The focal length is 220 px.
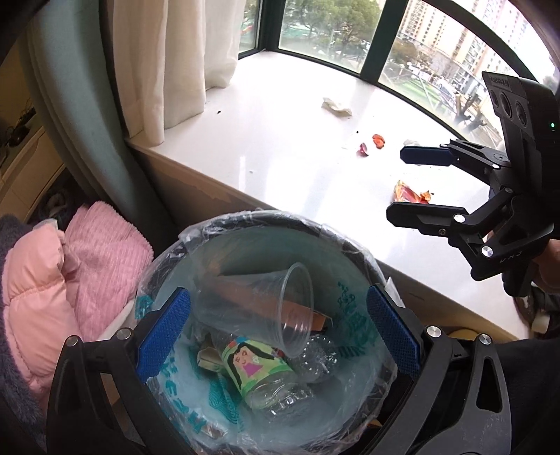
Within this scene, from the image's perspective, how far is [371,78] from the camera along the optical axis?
67.8 centimetres

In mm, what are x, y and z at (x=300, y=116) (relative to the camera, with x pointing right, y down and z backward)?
(55, -271, -475)

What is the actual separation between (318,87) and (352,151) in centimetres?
32.5

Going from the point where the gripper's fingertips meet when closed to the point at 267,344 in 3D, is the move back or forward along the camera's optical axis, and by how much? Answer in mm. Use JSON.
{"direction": "forward", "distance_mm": 79}

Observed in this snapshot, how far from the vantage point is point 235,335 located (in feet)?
0.72

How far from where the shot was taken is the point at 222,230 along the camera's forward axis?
20.0cm

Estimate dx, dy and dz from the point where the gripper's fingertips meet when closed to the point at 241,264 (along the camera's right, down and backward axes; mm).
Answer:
(-44, 8, -122)

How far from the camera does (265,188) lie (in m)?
0.35

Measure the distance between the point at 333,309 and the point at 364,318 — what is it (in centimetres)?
6.1

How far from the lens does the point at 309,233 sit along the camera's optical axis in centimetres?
21.4

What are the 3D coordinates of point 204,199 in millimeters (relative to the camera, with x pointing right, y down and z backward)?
(-175, -67, -488)

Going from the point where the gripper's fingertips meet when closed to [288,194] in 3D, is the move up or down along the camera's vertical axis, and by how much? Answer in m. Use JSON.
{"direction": "up", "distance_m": 0.089}

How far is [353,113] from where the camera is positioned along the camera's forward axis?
1.737 ft

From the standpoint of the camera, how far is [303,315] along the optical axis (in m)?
0.24

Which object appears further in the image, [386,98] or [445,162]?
[386,98]

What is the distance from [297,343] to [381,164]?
0.41 m

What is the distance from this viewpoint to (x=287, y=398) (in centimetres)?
15.8

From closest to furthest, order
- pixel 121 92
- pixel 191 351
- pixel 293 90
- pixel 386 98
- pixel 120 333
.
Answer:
pixel 120 333, pixel 191 351, pixel 121 92, pixel 293 90, pixel 386 98

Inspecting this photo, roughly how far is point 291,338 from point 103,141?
18.00 inches

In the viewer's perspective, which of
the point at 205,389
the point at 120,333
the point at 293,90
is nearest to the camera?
the point at 120,333

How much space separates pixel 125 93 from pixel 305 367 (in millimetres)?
559

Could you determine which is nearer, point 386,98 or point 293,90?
point 293,90

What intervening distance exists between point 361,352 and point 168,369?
0.20m

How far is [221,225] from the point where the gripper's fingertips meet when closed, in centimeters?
9.5

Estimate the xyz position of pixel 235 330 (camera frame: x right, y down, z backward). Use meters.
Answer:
(-0.048, 0.115, -0.218)

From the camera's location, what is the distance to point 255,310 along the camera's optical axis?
0.21 meters
